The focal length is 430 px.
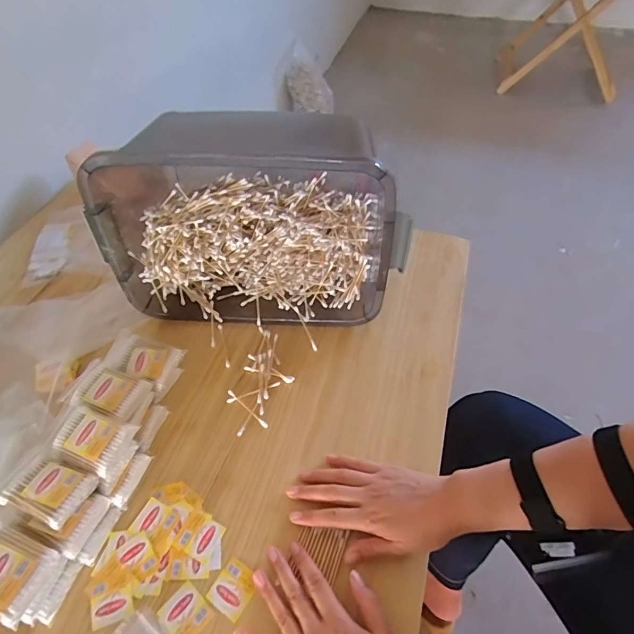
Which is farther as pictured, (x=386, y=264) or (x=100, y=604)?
(x=386, y=264)

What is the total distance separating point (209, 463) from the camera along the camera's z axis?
1.651 ft

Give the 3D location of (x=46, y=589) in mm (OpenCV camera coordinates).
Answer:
(-258, 259, 406)

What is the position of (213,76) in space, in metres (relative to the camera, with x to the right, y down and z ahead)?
(-0.442, -1.026, 1.825)

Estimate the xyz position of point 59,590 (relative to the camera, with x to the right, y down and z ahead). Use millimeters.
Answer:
(-249, 265, 414)

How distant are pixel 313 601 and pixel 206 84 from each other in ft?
6.570

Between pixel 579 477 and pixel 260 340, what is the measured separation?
1.320 ft

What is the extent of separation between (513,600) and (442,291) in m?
0.650

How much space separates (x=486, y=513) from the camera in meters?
0.395

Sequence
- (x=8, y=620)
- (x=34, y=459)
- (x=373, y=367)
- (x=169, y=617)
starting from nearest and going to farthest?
(x=8, y=620)
(x=169, y=617)
(x=34, y=459)
(x=373, y=367)

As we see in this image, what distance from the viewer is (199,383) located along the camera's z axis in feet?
1.849

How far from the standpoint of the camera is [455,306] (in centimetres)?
65.0

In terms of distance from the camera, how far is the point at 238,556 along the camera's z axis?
1.453 feet

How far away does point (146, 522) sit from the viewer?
0.460m

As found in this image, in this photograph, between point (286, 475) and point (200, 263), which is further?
point (200, 263)

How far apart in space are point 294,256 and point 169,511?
15.07 inches

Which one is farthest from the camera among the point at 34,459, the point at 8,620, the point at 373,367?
the point at 373,367

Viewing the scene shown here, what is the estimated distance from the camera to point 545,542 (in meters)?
0.379

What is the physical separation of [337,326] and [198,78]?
5.538ft

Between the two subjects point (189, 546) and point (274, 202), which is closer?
point (189, 546)

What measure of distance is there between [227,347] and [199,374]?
0.056 metres

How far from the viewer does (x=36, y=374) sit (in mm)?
573

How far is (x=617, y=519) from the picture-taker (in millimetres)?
351
